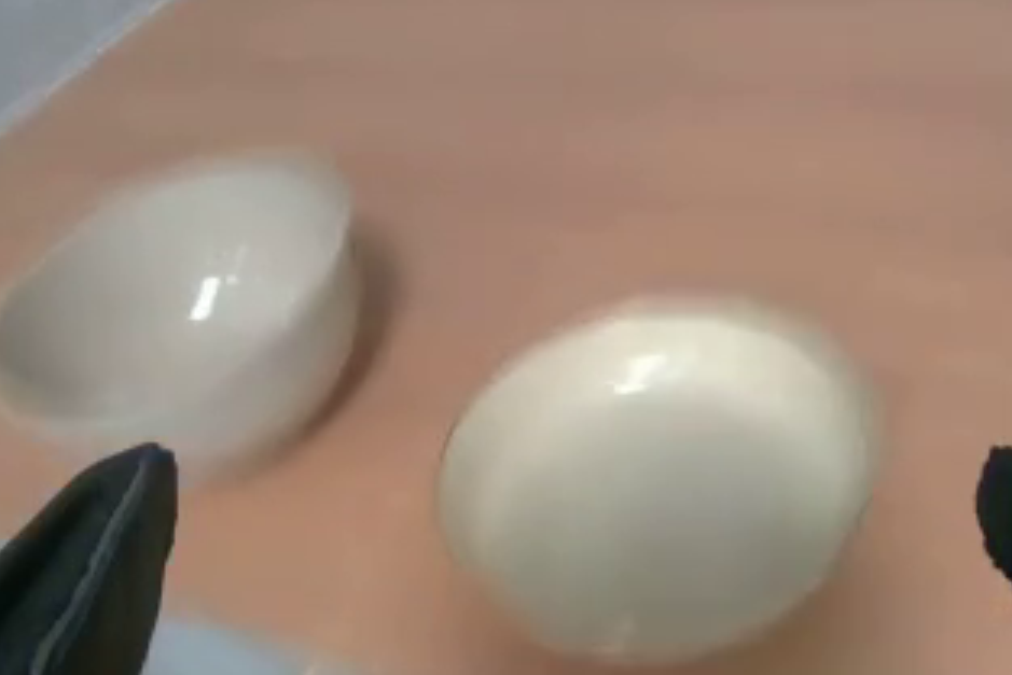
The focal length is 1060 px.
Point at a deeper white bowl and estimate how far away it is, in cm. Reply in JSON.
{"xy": [176, 301], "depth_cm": 45.9}
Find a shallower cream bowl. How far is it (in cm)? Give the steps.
Location: (657, 476)
Opposite edges: (515, 616), (811, 338)
Apparent size = sqrt((811 - 515)**2 + (616 - 338)**2) = 406 px
Real size ~ 13.3 cm
Distance = focal length * real size / apparent size = 1060 * 13.3 / 406 = 34.7 cm
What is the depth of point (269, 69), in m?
0.64
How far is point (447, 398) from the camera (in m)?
0.40
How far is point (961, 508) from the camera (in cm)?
32.0
